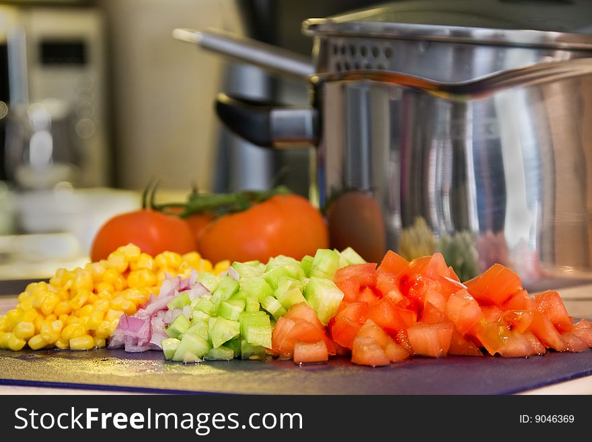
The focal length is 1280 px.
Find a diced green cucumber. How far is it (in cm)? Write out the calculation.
Location: (323, 297)
Edges: (315, 276), (331, 317)
Apparent span = sqrt((331 - 315)^2 + (317 - 276)^2) = 44 px
Physical span ≈ 1.9 cm
Depth = focal length * physical span / apparent span = 1280 * 1.9 / 44 = 55.3 cm
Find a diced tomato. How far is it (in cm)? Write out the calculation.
Location: (494, 285)
Edges: (469, 291), (519, 278)
Apparent span = sqrt((519 - 469)^2 + (291 - 278)^2) = 52 px
Physical span ≈ 2.3 cm
Depth = focal length * physical span / apparent span = 1280 * 2.3 / 52 = 56.6 cm
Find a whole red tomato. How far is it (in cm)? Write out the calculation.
Location: (266, 231)
Edges: (198, 243), (324, 222)
Apparent span = sqrt((324 - 198)^2 + (243 - 222)^2) = 128 px
Physical span ≈ 7.0 cm
Depth = focal length * physical span / apparent span = 1280 * 7.0 / 128 = 70.0 cm
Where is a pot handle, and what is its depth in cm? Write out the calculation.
Location: (269, 122)
Edges: (216, 110), (317, 133)
Apparent span = sqrt((317 - 216)^2 + (133 - 110)^2) = 104 px
Physical span ≈ 5.9 cm
Depth = focal length * physical span / apparent span = 1280 * 5.9 / 104 = 72.6 cm
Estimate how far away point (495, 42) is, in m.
0.645
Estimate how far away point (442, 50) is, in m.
0.656
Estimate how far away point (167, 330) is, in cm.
56.5
